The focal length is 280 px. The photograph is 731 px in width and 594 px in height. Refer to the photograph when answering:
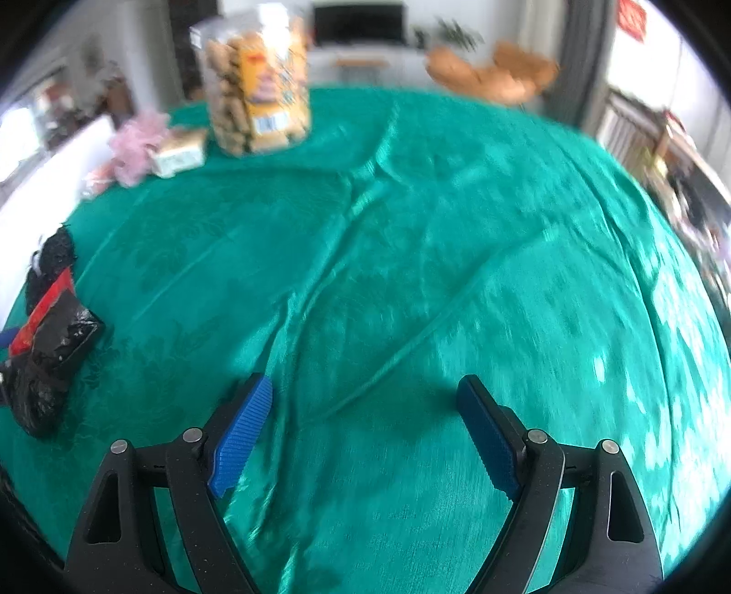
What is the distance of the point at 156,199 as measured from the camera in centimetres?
19.4

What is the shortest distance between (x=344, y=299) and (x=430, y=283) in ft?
0.144

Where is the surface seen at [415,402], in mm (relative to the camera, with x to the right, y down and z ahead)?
(21, 40, 106)

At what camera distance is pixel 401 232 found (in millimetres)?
160

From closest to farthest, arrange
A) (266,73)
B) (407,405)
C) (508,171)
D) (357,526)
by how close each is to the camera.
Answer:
(357,526) → (407,405) → (266,73) → (508,171)

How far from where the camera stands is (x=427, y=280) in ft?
0.460

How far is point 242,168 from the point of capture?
0.685ft

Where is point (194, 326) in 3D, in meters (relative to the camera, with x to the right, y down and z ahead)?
(-0.084, 0.012, 0.124)

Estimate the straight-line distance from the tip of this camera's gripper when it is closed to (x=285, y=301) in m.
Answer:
0.053

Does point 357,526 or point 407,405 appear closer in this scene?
point 357,526

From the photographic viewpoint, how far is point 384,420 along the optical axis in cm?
10.2

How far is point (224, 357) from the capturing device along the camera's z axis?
4.54 inches

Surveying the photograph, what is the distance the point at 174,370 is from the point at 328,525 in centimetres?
9.6

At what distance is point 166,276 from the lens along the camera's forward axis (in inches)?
5.60

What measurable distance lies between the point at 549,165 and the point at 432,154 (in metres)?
0.150

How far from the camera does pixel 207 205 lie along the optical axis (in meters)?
0.181

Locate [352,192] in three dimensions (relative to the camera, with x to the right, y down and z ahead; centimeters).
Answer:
(-0.6, -7.5, 18.2)

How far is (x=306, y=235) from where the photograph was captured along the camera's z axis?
158mm

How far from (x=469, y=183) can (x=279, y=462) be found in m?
0.218

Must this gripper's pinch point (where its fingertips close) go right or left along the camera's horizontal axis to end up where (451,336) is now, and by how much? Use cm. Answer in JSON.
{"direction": "right", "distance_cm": 3.9}

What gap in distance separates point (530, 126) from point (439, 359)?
42.3cm

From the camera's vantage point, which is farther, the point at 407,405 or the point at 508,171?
the point at 508,171

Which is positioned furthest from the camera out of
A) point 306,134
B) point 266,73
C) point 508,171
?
point 306,134

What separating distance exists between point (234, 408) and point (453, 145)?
277mm

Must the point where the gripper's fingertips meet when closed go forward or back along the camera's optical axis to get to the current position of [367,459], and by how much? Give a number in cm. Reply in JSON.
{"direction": "back", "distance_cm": 3.6}

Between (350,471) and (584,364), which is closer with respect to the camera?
(350,471)

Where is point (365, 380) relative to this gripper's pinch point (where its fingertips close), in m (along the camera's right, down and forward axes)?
(0.001, -0.005, -0.018)
